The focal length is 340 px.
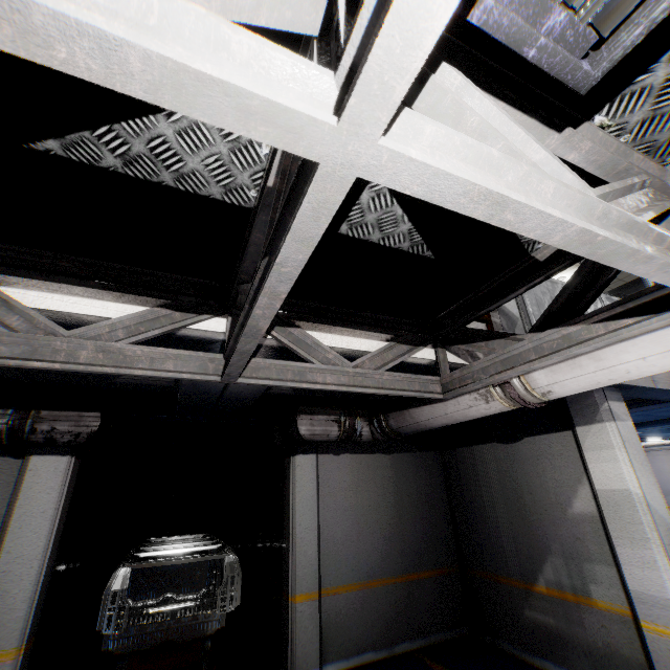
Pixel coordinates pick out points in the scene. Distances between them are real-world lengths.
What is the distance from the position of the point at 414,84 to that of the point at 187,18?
69cm

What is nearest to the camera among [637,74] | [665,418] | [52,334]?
[637,74]

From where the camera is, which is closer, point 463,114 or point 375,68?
point 375,68

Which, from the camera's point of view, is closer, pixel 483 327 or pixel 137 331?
pixel 137 331

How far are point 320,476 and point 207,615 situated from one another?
9.62 ft

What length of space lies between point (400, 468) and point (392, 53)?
295 inches

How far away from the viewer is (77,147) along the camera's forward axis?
160cm

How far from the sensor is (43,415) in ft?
12.2

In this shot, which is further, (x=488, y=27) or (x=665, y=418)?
(x=665, y=418)

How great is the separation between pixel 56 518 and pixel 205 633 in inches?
131

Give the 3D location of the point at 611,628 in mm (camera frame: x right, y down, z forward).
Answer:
(3668, 3890, 4438)

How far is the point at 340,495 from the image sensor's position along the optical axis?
644 centimetres

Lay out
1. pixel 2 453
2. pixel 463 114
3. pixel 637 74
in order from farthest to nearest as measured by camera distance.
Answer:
pixel 2 453 → pixel 637 74 → pixel 463 114

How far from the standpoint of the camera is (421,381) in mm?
3164

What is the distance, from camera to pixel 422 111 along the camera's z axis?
3.66 feet

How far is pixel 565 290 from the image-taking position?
7.39 feet

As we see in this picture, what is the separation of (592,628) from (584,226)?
20.7ft

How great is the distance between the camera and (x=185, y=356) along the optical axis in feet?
7.75

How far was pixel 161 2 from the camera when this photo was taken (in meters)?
0.66

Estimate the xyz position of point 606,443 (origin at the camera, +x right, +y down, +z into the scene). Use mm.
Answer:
(3637, 1450, 4484)

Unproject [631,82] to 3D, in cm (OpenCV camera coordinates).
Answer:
(127, -108, 143)

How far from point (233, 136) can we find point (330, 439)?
372 cm

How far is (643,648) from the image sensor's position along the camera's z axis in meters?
4.13
